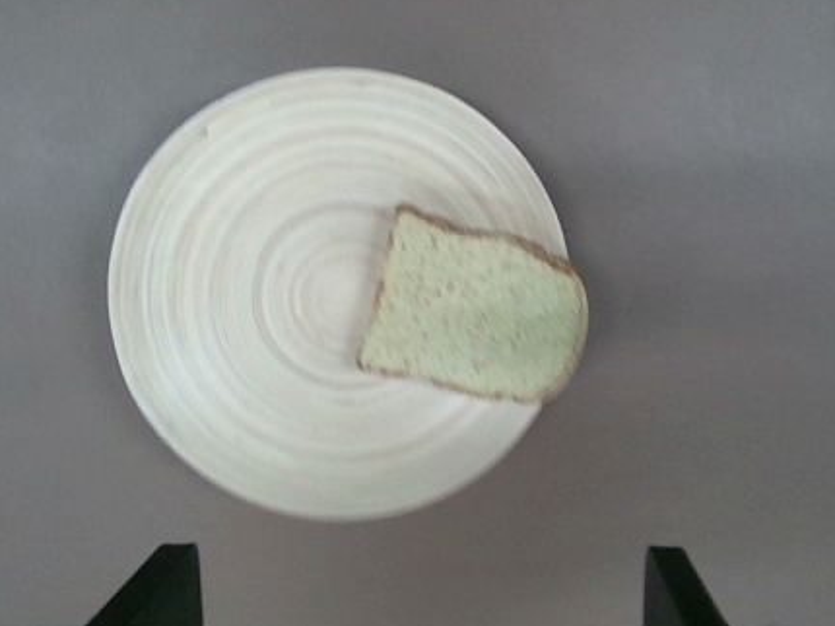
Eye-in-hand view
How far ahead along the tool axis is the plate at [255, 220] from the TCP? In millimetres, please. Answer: 344 millimetres ahead.
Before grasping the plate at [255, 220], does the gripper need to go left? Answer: yes
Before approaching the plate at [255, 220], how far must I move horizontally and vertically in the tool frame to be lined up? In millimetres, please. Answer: Move 133 millimetres to the left and 89 millimetres up.
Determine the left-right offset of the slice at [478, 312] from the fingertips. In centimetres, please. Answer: Maybe 1.5 centimetres to the right.
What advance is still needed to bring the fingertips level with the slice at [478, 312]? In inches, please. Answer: 13.5 inches from the fingertips.
